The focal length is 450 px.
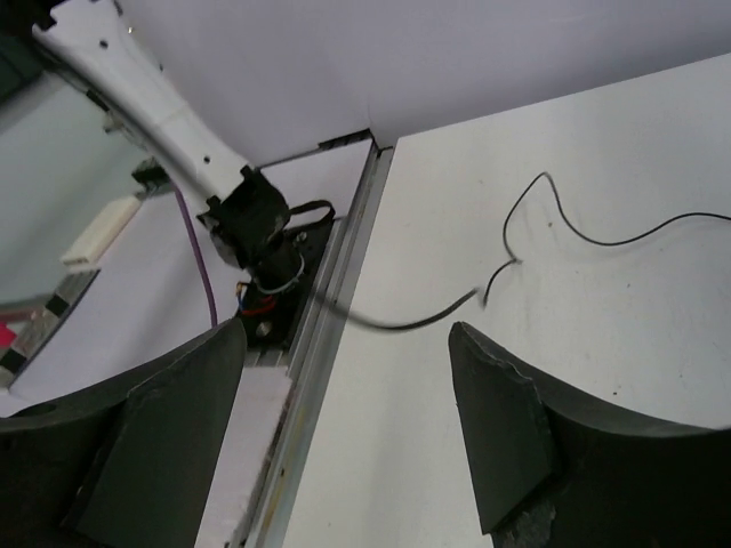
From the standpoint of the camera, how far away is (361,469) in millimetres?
355

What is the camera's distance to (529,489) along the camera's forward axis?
0.266ft

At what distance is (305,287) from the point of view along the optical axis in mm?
529

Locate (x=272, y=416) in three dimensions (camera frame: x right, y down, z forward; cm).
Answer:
(-9.0, 13.0, 42.8)

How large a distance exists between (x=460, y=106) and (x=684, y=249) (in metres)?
0.405

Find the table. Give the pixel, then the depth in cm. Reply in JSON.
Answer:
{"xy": [640, 377], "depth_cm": 31.7}

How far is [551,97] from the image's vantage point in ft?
2.084

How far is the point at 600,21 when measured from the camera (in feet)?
1.819

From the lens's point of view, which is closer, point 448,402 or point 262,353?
point 448,402

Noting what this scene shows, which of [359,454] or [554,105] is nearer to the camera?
[359,454]

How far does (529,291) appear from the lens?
405 mm

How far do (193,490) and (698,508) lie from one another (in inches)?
3.99

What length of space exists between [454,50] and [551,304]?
41.2 centimetres

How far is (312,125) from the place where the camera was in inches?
29.49

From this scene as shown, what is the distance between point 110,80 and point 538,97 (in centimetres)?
54.4

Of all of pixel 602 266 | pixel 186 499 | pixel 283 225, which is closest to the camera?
pixel 186 499

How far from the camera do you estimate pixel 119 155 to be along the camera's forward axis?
2489 millimetres

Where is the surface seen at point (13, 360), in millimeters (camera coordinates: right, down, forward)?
(-540, 122, 676)

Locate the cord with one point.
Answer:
(560,210)
